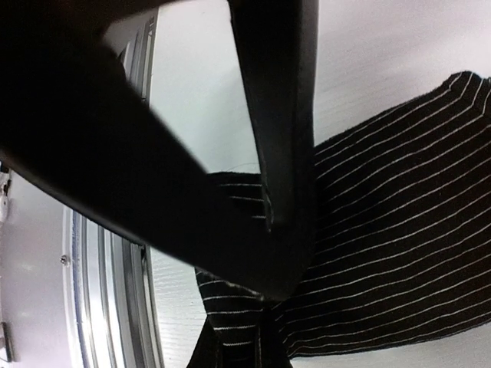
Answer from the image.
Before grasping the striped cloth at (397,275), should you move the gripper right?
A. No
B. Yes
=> B
